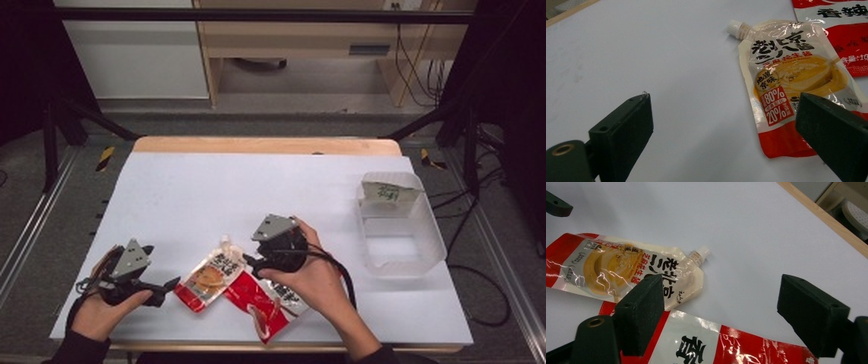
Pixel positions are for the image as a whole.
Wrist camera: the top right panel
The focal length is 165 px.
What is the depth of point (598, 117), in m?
0.179
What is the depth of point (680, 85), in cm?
18.5
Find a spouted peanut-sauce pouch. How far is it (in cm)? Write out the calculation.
Position in the image: (789, 83)
Opposite edges: (749, 94), (845, 67)
Size in pixels = √((845 - 749)² + (94 - 67)²) = 100 px
True size ≈ 8.7 cm
Distance = focal length · true size / size in pixels = 165 · 8.7 / 100 = 14.4 cm
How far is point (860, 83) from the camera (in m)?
0.154
